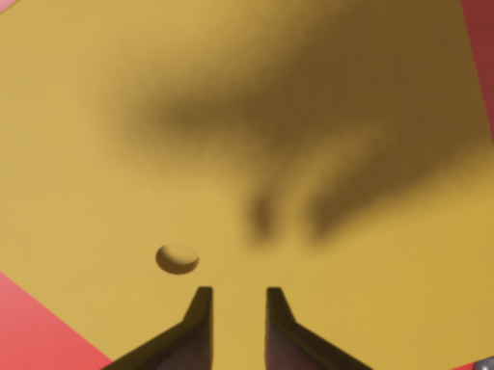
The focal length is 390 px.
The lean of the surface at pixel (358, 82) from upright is 90°.
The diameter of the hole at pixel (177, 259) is 1.4 cm.
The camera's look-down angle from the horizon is 58°.
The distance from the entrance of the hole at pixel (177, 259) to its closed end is 0.5 cm.
